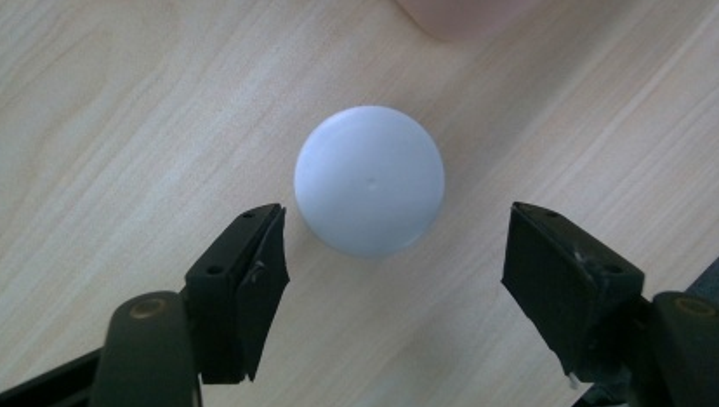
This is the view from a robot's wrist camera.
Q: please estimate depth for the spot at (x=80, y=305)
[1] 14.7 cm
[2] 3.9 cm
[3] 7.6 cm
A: 1
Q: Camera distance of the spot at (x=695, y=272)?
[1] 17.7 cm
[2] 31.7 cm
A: 1
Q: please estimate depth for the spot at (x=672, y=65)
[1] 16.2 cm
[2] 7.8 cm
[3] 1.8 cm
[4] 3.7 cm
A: 1
